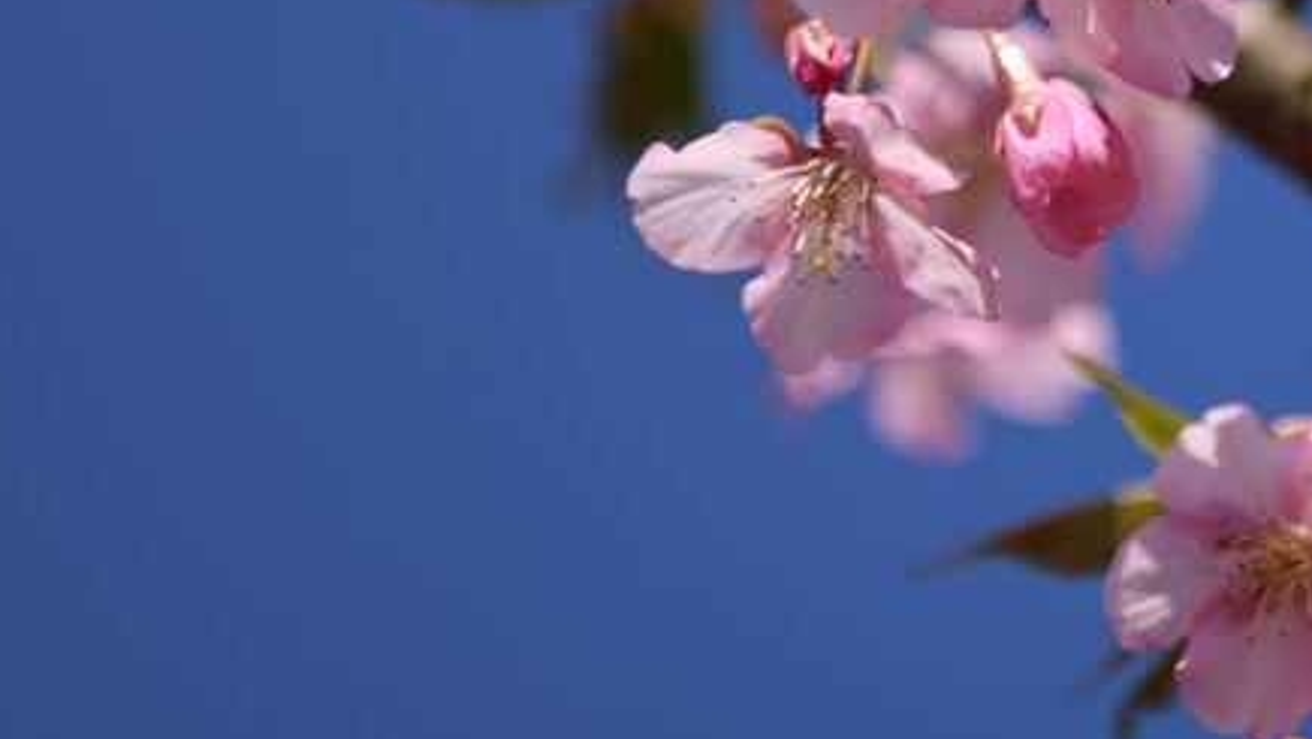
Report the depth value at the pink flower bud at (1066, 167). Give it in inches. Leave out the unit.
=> 9.0
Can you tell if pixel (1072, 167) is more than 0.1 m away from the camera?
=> Yep
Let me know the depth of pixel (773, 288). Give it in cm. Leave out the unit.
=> 23.9
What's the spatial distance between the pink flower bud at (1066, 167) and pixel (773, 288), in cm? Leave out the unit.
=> 2.9
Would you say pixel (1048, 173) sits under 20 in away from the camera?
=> Yep
